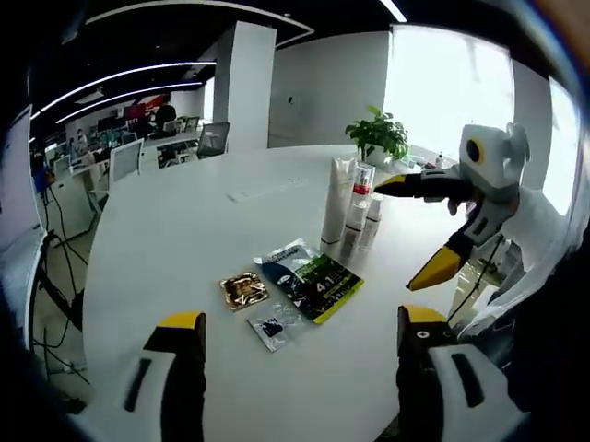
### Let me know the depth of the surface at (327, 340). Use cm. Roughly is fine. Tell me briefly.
In camera coordinates, the surface at (327, 340) has a depth of 21 cm.

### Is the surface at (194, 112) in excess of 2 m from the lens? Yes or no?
Yes

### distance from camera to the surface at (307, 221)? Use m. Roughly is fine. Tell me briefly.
The z-distance from the camera to the surface at (307, 221) is 0.46 m.

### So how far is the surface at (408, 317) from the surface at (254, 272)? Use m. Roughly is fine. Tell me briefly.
The surface at (408, 317) and the surface at (254, 272) are 0.26 m apart.

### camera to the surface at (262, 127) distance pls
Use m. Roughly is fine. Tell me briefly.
Seen from the camera, the surface at (262, 127) lies at a depth of 2.74 m.

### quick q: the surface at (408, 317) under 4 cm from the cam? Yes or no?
No

